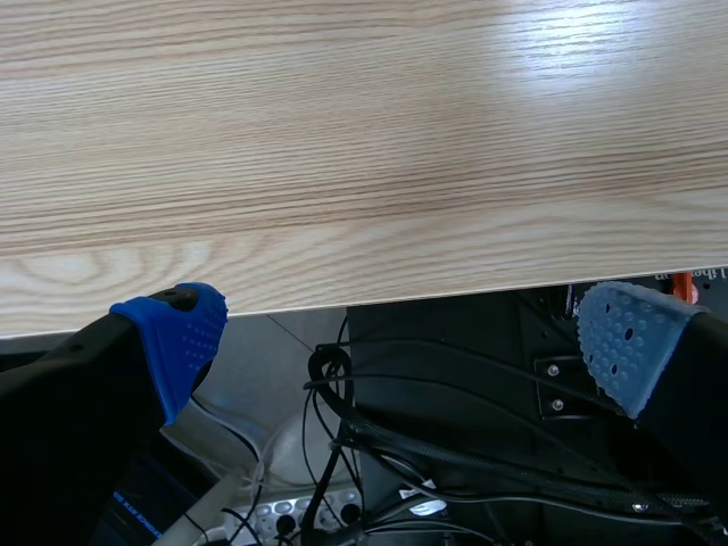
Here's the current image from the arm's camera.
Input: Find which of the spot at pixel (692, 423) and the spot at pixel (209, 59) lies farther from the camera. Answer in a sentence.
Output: Depth comparison of the spot at pixel (692, 423) and the spot at pixel (209, 59): the farther is the spot at pixel (209, 59).
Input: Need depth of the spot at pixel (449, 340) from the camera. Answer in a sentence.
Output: Along the camera's viewing axis, the spot at pixel (449, 340) is 41.0 centimetres out.
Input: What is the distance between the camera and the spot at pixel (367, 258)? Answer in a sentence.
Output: From the lens, the spot at pixel (367, 258) is about 19.3 centimetres away.
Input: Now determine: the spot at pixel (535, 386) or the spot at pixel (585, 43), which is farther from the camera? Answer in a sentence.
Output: Given the spot at pixel (535, 386) and the spot at pixel (585, 43), the farther one from the lens is the spot at pixel (535, 386).
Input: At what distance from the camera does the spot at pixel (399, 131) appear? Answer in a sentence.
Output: The z-distance from the camera to the spot at pixel (399, 131) is 19.8 centimetres.
